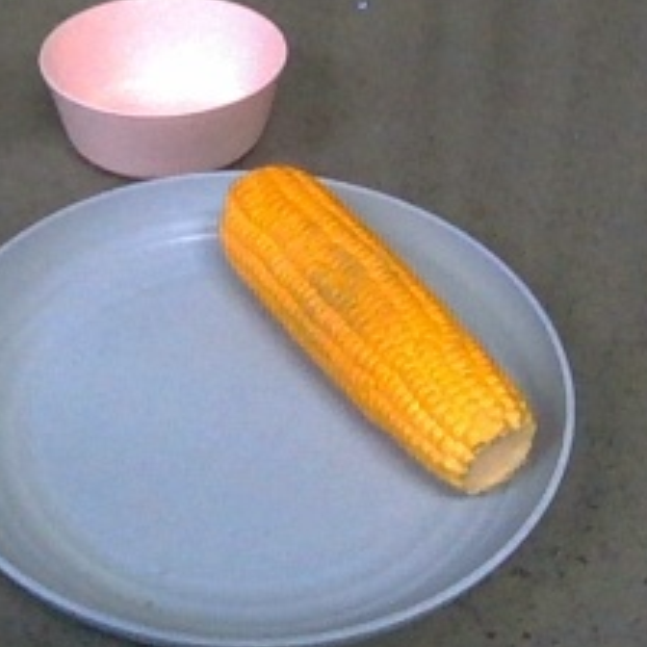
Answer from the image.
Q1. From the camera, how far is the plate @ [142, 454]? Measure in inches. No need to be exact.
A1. approximately 16 in

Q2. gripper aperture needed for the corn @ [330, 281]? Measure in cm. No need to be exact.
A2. approximately 4 cm

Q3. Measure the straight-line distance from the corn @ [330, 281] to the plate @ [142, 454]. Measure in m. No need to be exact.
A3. approximately 0.09 m

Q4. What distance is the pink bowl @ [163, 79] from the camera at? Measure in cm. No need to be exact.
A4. approximately 62 cm

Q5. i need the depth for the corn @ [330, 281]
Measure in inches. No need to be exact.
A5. approximately 16 in

